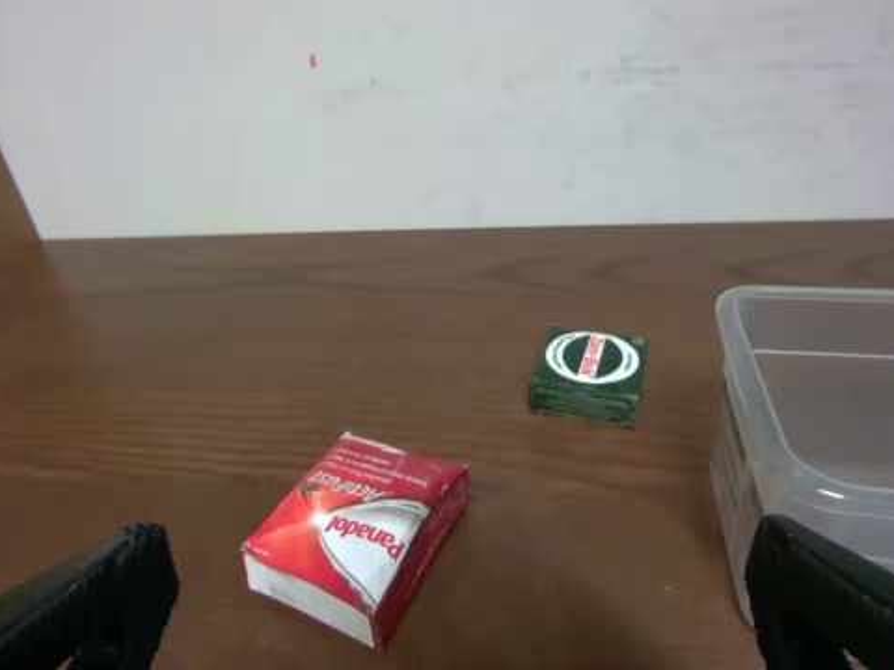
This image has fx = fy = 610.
To aim directly at the red Panadol box at column 339, row 551, the end effector must shift, in its own camera frame, down.
Relative to the camera, the container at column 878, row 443 sits at a depth of 32 centimetres.
For the fingers to line up with the small green box at column 587, row 378, the hand should shift 8 centimetres to the right.
In the photo, the container is found to the right of the gripper.
To reach the red Panadol box at column 339, row 551, the hand has to go left.
